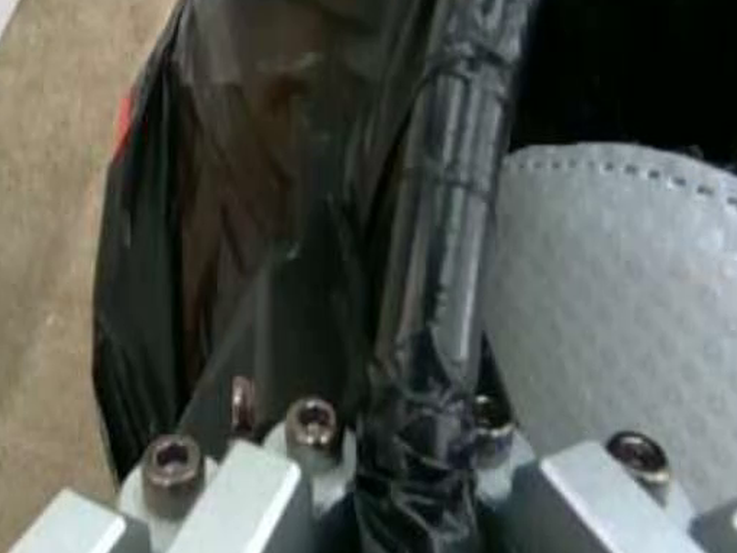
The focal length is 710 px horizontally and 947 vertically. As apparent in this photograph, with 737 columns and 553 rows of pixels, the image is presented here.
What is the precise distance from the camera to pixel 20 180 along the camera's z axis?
0.532 metres

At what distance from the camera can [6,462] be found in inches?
17.81

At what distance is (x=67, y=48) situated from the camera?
0.592m

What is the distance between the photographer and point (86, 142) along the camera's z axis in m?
0.563

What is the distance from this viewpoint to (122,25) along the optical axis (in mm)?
617

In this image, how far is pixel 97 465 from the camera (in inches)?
18.41

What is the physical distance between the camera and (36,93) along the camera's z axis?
0.565 meters

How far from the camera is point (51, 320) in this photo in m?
0.498

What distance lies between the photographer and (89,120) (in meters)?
0.571
